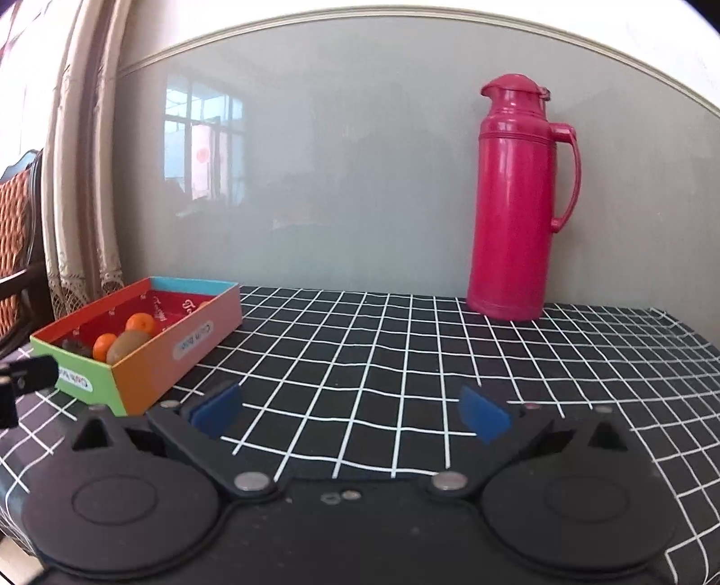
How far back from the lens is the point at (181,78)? 53.9 cm.
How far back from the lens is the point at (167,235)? 65.9 cm.
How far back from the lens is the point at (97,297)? 63.3 cm.
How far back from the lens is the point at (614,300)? 54.4 cm.
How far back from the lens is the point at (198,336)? 34.0 cm.
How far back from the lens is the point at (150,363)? 26.2 cm.
